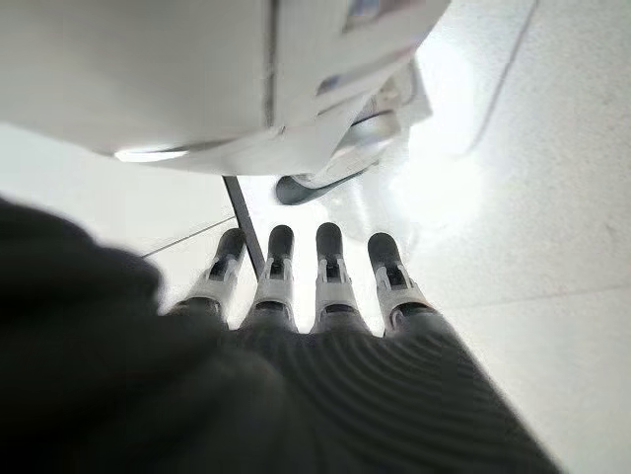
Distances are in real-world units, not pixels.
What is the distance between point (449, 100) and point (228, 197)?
440mm

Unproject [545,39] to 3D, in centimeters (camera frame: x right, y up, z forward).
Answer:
(41.3, 29.3, 52.5)

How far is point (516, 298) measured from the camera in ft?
1.912

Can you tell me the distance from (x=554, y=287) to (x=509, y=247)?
10.7 centimetres

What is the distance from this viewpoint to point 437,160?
58.0 cm

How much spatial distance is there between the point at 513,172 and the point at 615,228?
0.649ft

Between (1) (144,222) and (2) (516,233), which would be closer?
(1) (144,222)

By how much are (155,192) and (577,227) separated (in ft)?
2.325

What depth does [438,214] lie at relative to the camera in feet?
1.927

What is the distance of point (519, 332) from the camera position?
23.18 inches

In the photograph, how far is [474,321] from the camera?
59.7cm

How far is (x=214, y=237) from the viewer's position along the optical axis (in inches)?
21.04

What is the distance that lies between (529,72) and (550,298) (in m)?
0.399

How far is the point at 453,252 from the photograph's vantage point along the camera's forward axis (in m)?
0.590

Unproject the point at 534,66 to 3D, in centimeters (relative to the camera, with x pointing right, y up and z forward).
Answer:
(40.2, 25.4, 53.4)

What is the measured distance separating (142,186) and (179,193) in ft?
0.221

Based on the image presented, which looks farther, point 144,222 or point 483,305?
point 483,305

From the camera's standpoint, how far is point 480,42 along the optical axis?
0.542m

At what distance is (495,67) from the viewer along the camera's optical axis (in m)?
0.544

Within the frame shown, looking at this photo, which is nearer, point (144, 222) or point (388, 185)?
point (144, 222)

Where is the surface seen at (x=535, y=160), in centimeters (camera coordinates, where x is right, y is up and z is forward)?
(42.3, 10.1, 55.8)
